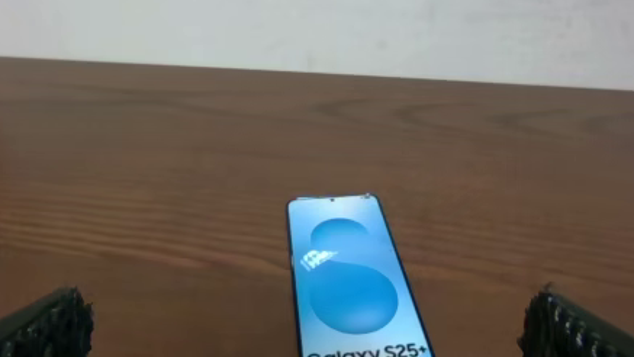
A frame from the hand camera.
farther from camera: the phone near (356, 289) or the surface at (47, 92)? The surface at (47, 92).
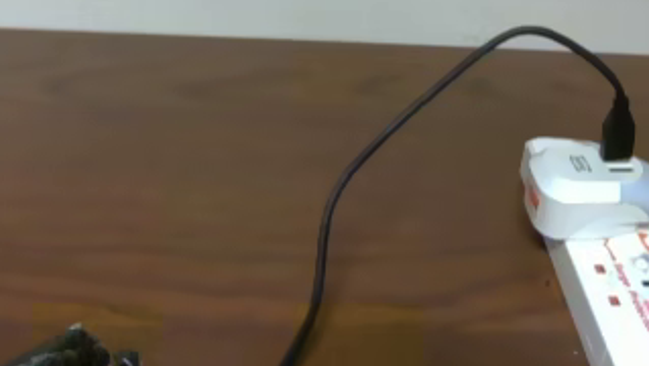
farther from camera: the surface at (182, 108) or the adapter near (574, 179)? The surface at (182, 108).
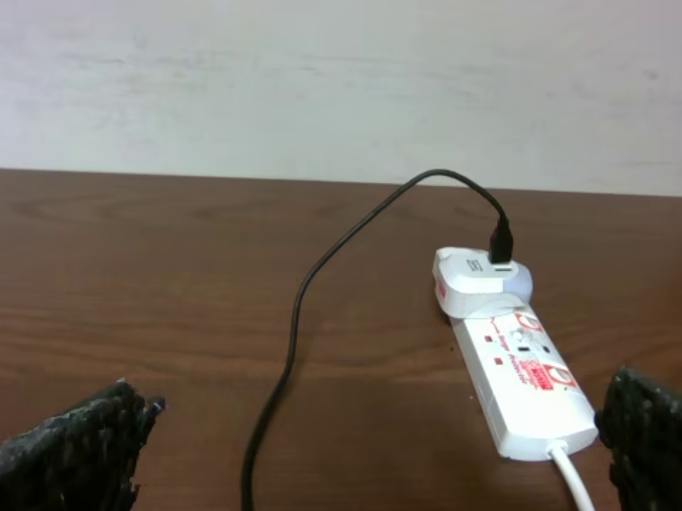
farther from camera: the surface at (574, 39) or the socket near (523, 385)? The surface at (574, 39).
